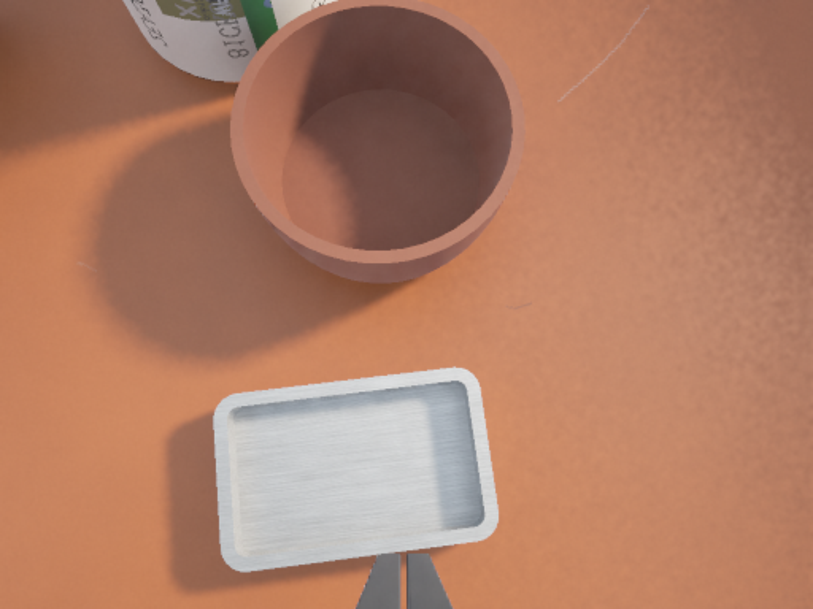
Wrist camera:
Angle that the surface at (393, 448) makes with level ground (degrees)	0°
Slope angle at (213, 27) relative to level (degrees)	90°
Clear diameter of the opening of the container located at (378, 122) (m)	0.067 m
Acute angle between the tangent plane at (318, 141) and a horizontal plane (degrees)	0°
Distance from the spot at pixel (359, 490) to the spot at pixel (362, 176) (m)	0.089 m
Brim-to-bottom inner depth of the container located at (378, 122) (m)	0.033 m
